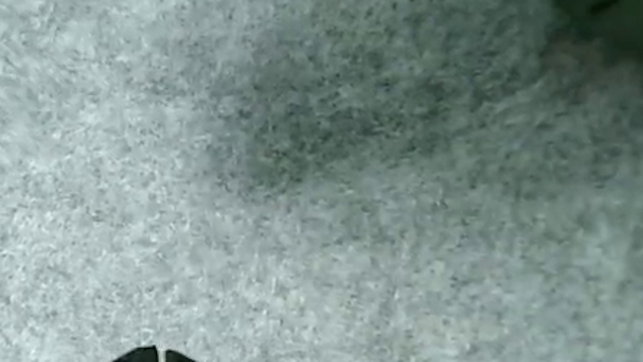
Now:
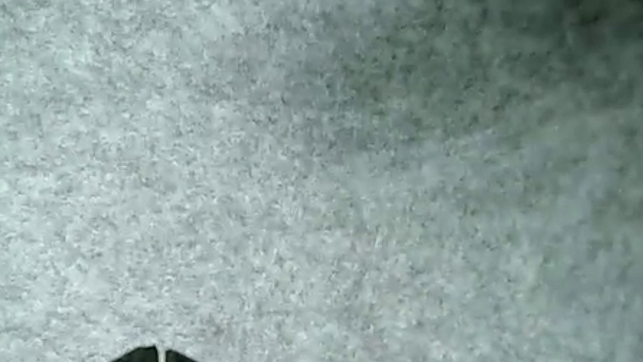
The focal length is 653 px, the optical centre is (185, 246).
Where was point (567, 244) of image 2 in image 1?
out of view
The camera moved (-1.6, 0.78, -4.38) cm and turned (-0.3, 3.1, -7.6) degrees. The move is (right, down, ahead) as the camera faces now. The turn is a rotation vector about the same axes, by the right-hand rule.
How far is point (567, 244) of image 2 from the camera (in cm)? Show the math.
In image 1: out of view, so can't triangulate
Estimated depth ≈ 19.9 cm
